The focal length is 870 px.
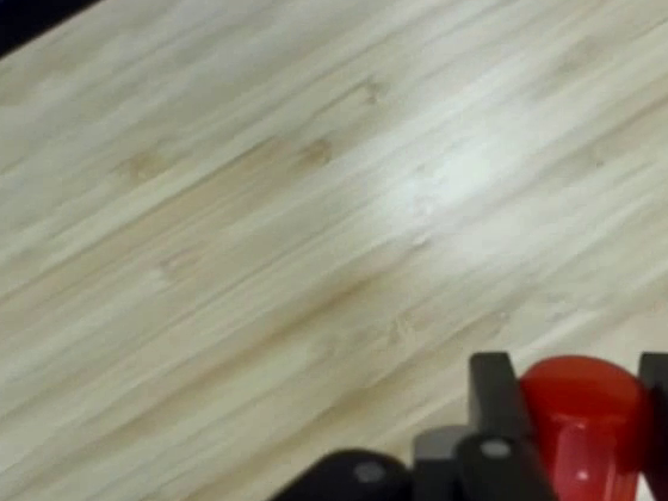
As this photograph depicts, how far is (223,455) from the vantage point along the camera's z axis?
26.6 cm

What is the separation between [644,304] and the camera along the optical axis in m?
0.267

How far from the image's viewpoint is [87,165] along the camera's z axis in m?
0.250

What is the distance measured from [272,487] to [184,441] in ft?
0.099

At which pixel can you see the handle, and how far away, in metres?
[593, 470], 0.149 metres

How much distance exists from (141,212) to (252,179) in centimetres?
3.2

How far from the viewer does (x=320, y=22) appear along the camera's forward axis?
0.247 m

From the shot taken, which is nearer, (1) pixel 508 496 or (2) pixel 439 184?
(1) pixel 508 496

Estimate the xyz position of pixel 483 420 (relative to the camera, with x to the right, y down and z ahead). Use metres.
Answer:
(0.024, 0.028, 0.139)

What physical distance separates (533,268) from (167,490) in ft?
0.425

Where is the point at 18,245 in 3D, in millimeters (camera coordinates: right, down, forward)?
(-86, -1, 252)

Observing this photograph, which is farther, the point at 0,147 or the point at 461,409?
the point at 461,409

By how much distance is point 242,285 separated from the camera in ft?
0.845

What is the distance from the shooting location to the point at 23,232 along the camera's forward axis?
0.824ft

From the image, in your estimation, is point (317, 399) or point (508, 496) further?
point (317, 399)

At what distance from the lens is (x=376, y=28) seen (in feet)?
0.815

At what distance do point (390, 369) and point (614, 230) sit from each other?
3.18 inches

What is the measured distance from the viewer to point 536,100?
254mm
